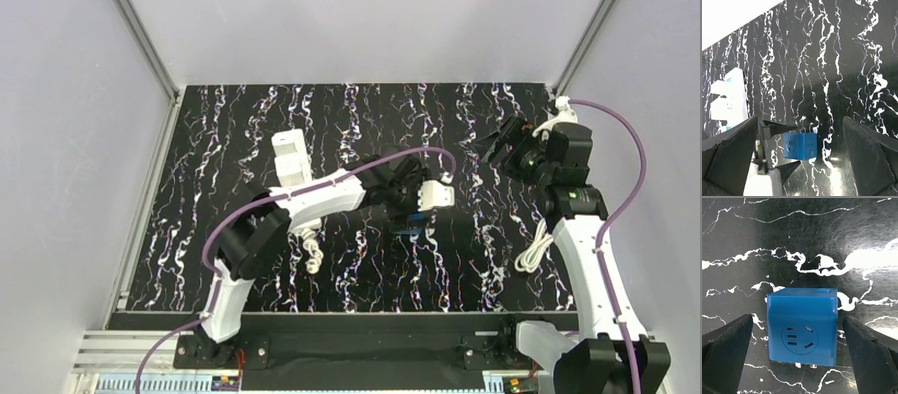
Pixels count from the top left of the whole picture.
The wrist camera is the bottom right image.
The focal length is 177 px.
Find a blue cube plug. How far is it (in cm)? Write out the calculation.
Location: (802, 326)
Opposite edges: (767, 326), (837, 326)
Size in pixels = 837 - 767 = 70 px
Actual size ≈ 5.8 cm
Depth = focal length * actual size / size in pixels = 177 * 5.8 / 70 = 14.7 cm
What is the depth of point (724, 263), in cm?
21.4
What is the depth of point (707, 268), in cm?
22.0
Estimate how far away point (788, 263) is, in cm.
19.8
